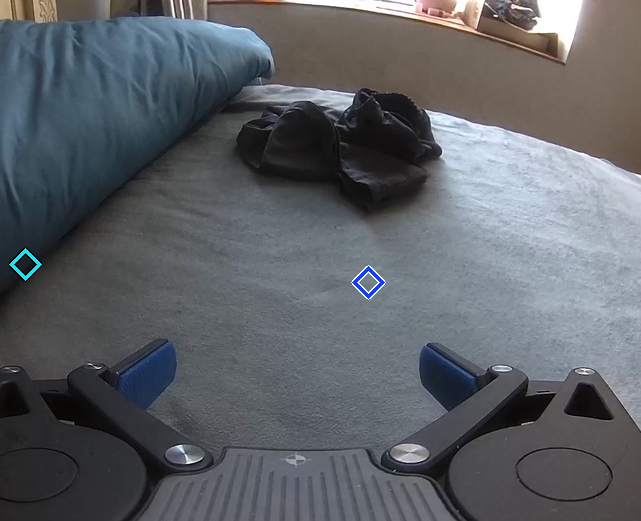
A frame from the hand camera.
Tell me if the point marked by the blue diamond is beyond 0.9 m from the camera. No.
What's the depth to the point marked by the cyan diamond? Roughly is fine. 0.28 m.
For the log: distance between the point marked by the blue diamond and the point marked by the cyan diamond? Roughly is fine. 0.33 m.
